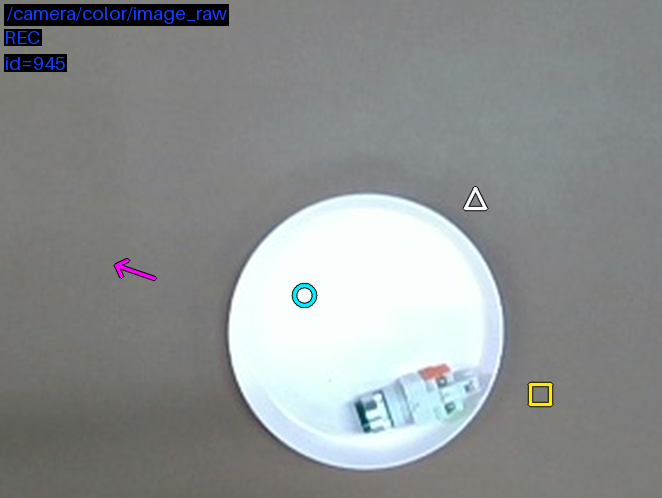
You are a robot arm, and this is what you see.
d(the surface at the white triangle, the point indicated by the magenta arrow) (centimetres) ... 24.8
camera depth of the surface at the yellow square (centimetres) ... 62.0
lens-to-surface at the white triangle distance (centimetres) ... 61.9
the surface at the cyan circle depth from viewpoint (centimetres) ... 60.9
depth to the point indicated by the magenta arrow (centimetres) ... 61.4
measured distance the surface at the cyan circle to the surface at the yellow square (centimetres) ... 17.9
